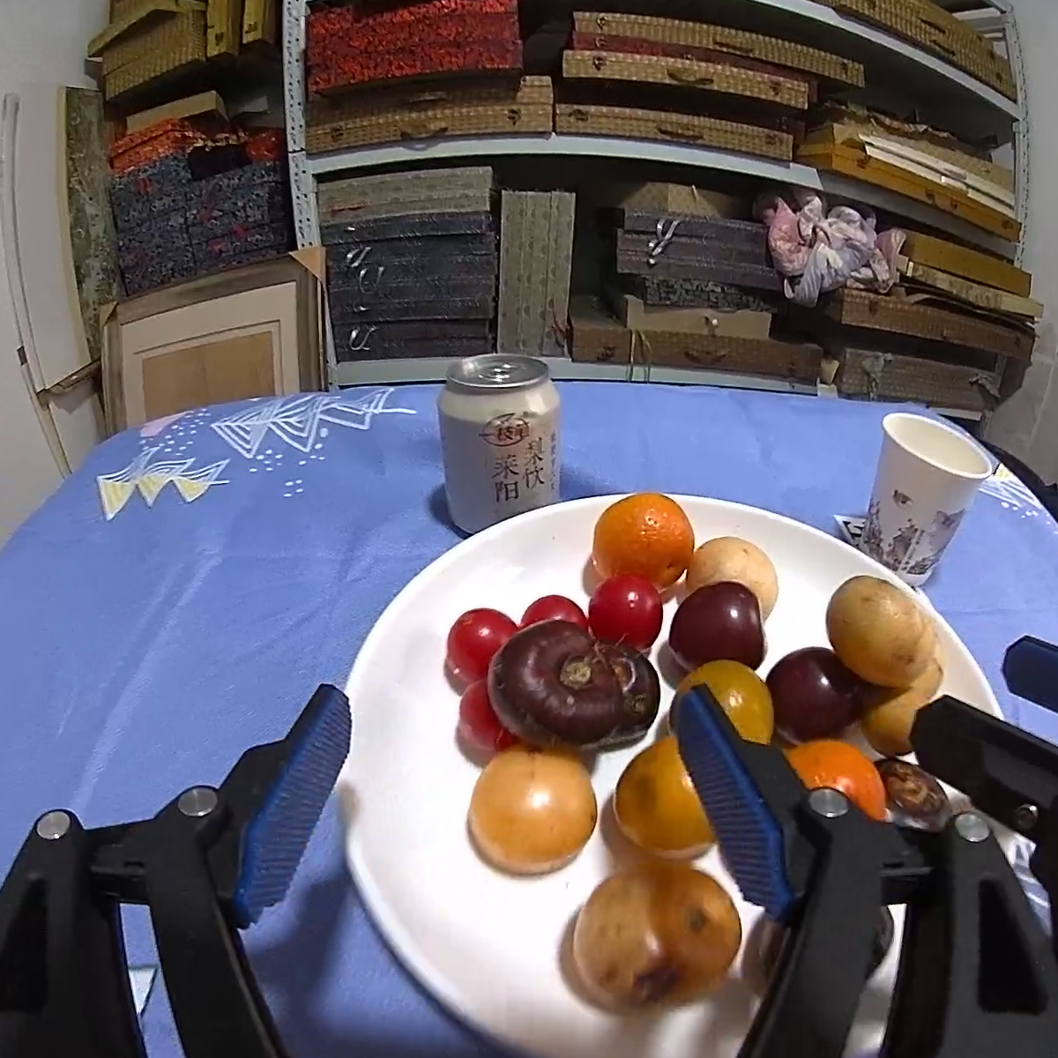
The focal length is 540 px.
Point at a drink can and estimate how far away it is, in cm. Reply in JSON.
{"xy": [498, 403], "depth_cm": 25.4}
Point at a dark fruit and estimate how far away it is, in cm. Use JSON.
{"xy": [718, 622], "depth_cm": 19.0}
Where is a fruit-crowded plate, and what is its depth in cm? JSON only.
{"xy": [488, 936], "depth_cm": 12.4}
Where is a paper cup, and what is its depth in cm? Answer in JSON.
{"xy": [934, 470], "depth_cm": 21.2}
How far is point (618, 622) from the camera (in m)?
0.206
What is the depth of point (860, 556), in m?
0.229
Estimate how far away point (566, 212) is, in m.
1.008
